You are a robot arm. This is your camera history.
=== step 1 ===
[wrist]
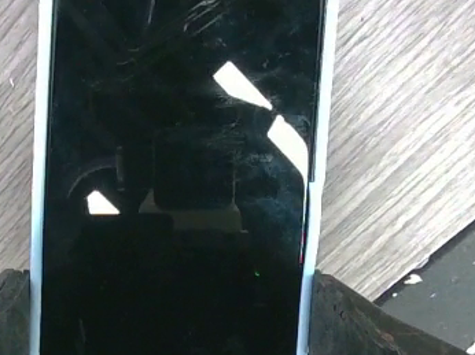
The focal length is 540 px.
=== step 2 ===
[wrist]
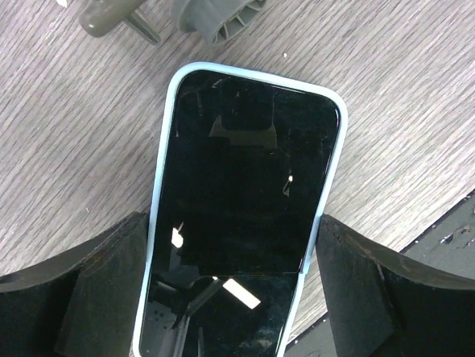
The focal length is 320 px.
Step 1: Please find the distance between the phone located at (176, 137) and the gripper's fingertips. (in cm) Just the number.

4.1

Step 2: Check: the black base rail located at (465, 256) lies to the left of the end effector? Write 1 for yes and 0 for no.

0

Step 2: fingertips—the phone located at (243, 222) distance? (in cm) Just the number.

0.9

